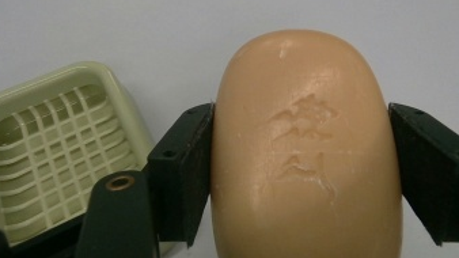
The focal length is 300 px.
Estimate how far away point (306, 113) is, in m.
0.082
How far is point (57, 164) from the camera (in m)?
0.169
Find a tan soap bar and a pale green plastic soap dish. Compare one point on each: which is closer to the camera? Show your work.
Tan soap bar: at (307, 208), depth ≈ 7.3 cm
Pale green plastic soap dish: at (65, 133), depth ≈ 17.9 cm
Comparison: 7.3 < 17.9
Answer: tan soap bar
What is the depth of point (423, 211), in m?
0.078
